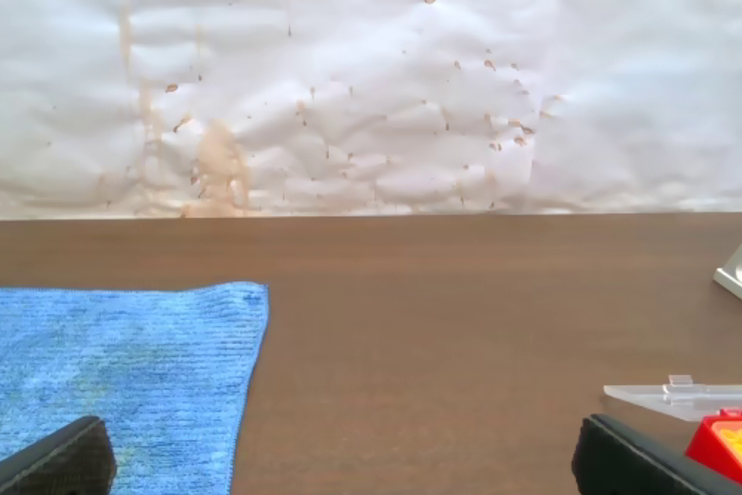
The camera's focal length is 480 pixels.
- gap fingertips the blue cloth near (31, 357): 36 cm
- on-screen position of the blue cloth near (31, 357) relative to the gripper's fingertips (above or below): above
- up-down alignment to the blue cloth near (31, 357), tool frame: 15 cm down
